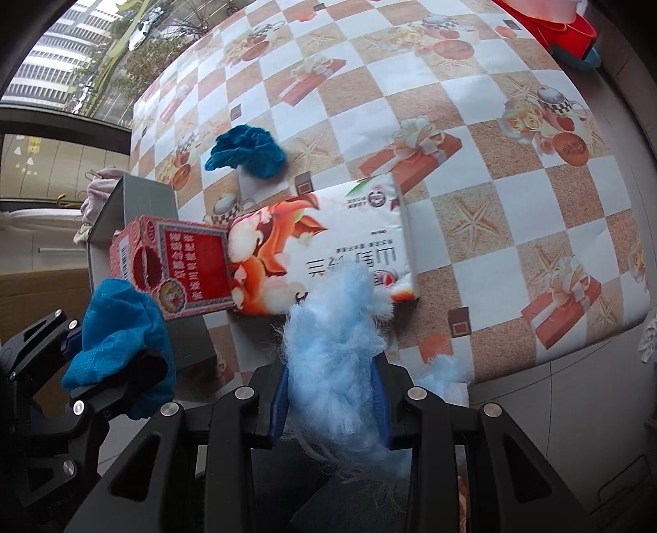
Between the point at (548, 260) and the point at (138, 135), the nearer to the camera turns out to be the point at (548, 260).
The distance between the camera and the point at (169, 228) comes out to 16.2 cm.
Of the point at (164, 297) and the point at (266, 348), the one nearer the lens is the point at (164, 297).
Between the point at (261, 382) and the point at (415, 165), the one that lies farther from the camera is the point at (415, 165).
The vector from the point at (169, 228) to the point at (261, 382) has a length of 14.6 cm.
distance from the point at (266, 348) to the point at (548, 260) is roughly 31.3 cm
